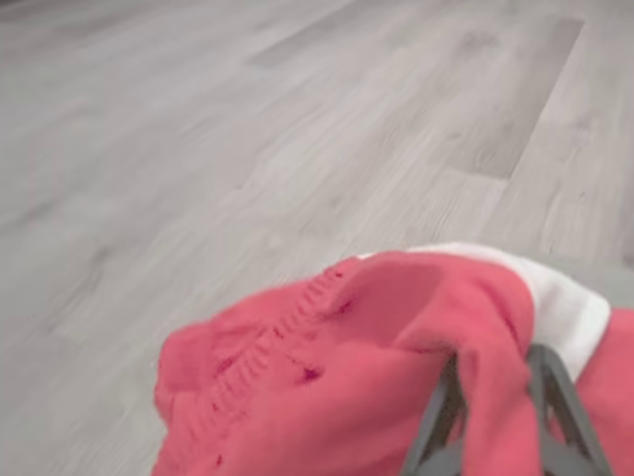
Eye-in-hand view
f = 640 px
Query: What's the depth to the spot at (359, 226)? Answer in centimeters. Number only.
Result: 104.1
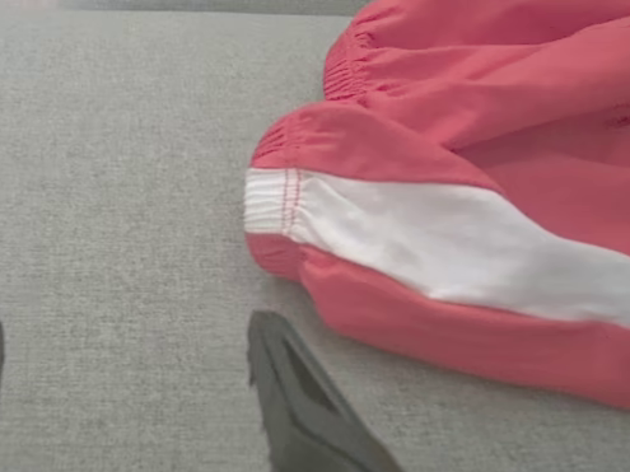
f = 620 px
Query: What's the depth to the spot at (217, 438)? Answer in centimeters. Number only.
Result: 16.6
